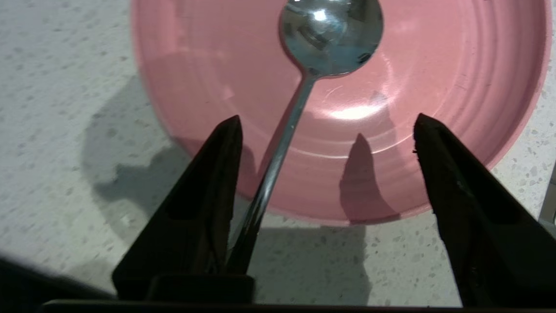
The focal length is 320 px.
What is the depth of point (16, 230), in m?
0.160
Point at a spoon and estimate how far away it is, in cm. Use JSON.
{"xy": [330, 19], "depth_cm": 14.6}
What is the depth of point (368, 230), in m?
0.165
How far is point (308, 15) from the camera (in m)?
0.148
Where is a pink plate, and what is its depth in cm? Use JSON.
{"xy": [453, 69], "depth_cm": 16.7}
